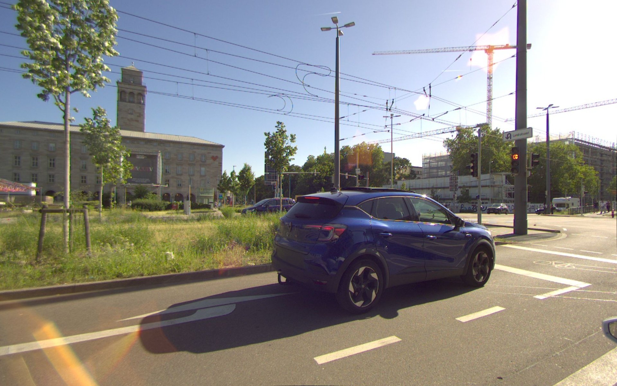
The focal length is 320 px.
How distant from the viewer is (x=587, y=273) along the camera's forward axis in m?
6.33

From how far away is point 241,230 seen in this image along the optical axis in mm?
8073

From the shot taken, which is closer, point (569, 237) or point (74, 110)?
point (74, 110)

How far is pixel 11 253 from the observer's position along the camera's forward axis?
5.60 m

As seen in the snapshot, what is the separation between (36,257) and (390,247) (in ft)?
20.1

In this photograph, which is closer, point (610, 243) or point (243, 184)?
point (610, 243)

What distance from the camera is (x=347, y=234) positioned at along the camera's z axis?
4.02m

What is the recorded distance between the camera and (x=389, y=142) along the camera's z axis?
48.5 meters

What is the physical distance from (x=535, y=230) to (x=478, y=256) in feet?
34.8

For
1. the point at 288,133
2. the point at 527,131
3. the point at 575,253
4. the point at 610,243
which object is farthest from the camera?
the point at 288,133

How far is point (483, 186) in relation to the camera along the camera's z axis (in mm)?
72856

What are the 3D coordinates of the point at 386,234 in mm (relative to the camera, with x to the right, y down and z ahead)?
(1028, 512, 4320)

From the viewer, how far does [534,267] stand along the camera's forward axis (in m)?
6.86

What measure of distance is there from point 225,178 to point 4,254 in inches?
2021

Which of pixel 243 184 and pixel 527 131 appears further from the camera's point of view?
pixel 243 184

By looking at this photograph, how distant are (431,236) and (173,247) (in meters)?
5.17

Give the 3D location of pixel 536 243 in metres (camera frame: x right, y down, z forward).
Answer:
(7.28, 1.51, 10.20)

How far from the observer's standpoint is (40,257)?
19.5 ft

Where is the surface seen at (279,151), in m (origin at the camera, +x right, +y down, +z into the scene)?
(-2.00, -2.65, 20.17)

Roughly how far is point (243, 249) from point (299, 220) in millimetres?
3802

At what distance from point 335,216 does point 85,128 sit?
52.4 ft

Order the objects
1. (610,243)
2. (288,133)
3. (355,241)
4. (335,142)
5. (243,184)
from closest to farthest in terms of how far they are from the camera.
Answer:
1. (355,241)
2. (610,243)
3. (288,133)
4. (335,142)
5. (243,184)

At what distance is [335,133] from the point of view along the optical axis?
79.0 feet
